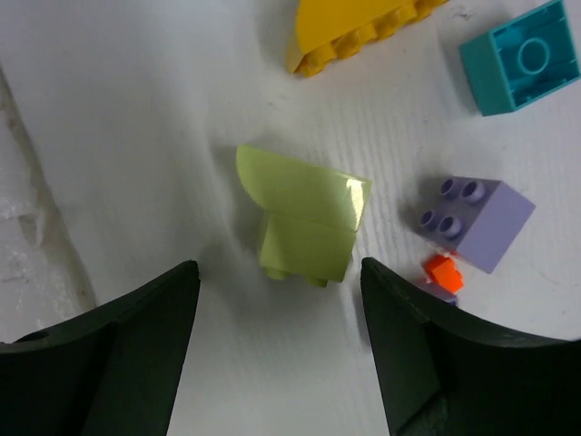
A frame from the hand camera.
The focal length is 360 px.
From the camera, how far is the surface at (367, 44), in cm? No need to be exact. about 15 centimeters
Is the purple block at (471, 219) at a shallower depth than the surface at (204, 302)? yes
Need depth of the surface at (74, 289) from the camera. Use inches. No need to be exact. about 6 inches
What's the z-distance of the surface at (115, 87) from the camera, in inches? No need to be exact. about 5 inches
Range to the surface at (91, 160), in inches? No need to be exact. about 5 inches
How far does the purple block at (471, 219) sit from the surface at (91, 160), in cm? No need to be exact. about 15 centimeters
